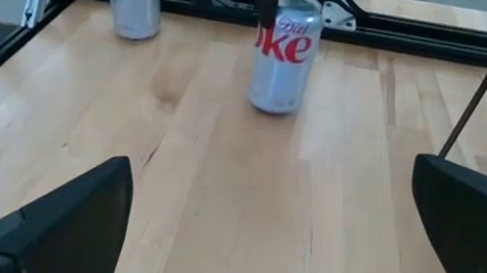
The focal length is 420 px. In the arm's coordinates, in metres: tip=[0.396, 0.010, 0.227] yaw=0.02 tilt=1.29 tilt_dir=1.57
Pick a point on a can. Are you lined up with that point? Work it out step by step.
Can: pixel (284, 51)
Where the gripper would land, going straight down: below the image
Error right in the image ≈ 0.055 m
Error up in the image ≈ 0.295 m
Image right, in the arm's axes = (cos(yaw), sin(yaw)) = (cos(0.02), sin(0.02)) = (1.000, 0.020)
Image up, in the arm's axes = (-sin(yaw), cos(yaw)) = (-0.020, 1.000)
Move = error right × image right + error up × image up = 0.055 × (1.000, 0.020) + 0.295 × (-0.020, 1.000) = (0.049, 0.296) m
Goal = tip + move = (0.396, 0.010) + (0.049, 0.296) = (0.445, 0.306) m
Distance to move = √(0.049² + 0.296²) = 0.300 m
Lined up (within 0.02 m)? 0.300 ≥ 0.02, so no
